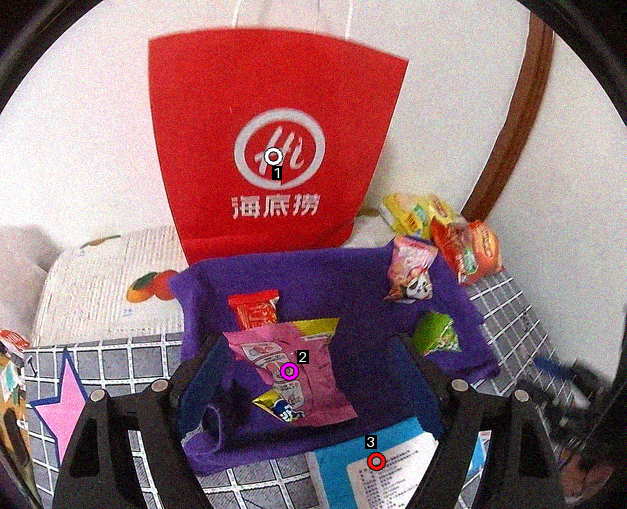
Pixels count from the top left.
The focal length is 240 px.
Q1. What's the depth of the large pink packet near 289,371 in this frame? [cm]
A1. Somewhere near 16.6 centimetres.

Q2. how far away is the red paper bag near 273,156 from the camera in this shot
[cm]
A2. 20.1 centimetres.

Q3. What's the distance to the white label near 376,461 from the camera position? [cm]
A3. Depth: 13.1 centimetres.

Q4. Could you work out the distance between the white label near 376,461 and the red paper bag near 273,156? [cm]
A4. My estimate is 26.8 centimetres.

